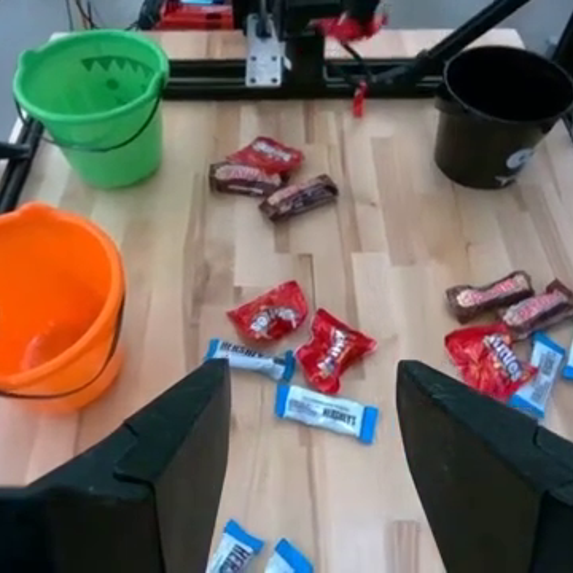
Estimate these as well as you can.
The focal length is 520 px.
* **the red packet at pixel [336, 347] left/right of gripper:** right
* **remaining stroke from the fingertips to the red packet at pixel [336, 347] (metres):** 0.35
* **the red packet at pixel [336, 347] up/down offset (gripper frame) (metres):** down by 0.17
